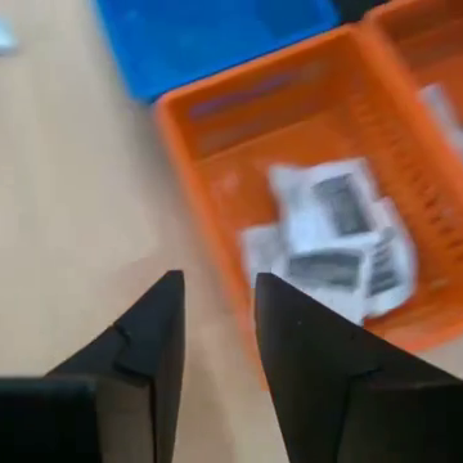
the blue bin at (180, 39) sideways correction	left by 0.010 m
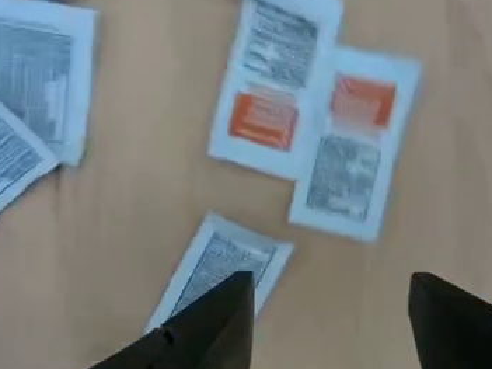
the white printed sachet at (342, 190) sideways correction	right by 0.011 m
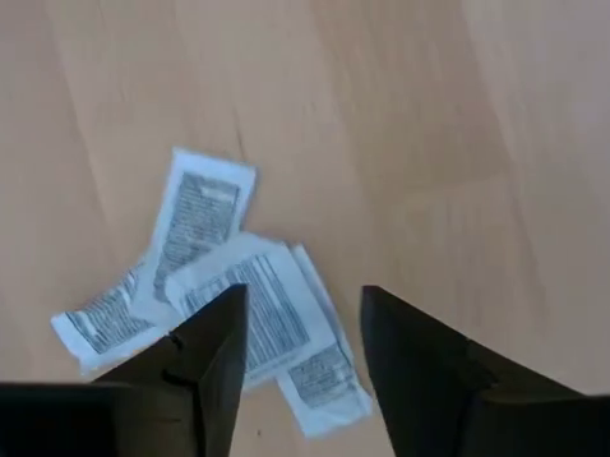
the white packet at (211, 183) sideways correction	left by 0.029 m
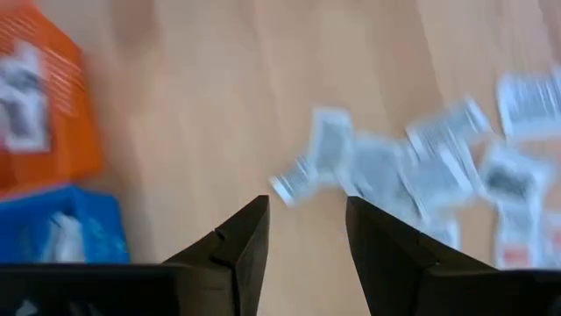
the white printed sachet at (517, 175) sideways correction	right by 0.173 m
